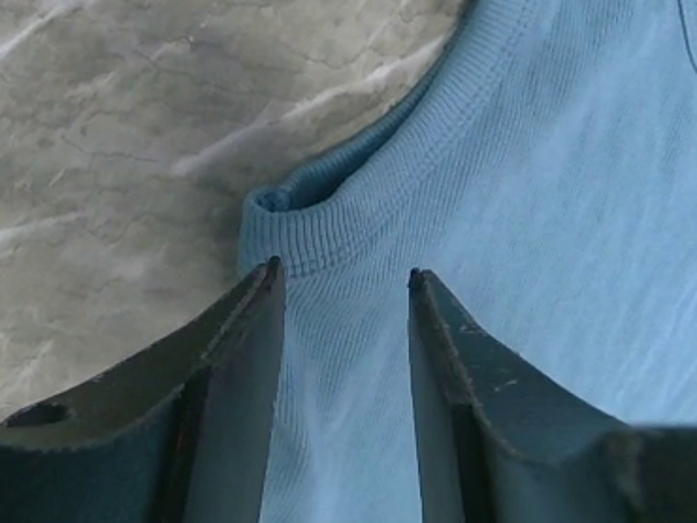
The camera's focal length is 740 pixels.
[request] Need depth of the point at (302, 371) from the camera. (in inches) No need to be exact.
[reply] 9 in
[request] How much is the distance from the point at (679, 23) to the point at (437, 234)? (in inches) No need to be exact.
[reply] 4 in
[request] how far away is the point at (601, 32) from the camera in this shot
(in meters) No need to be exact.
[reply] 0.20 m
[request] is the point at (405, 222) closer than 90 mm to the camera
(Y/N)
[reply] N
